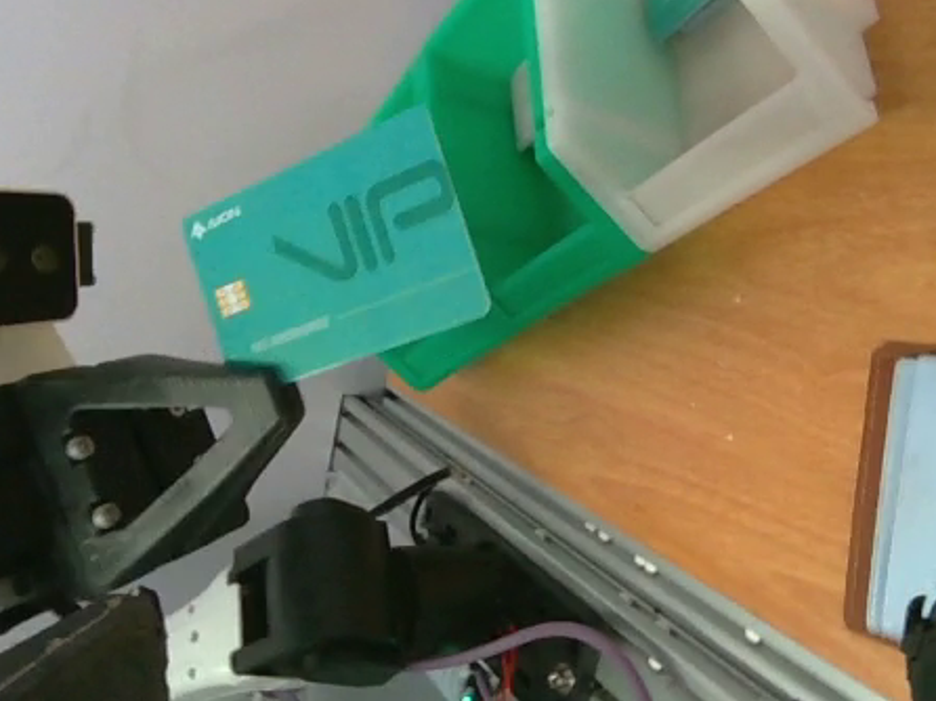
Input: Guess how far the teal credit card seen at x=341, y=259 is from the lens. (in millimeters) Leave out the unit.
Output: 212
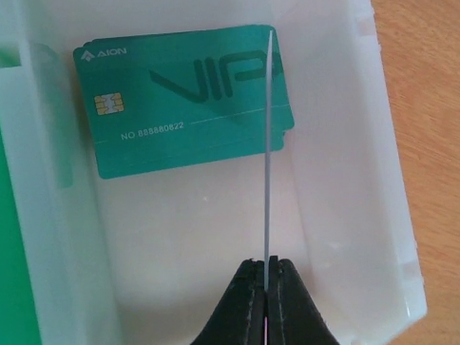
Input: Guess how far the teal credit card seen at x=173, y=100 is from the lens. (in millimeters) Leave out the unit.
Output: 168
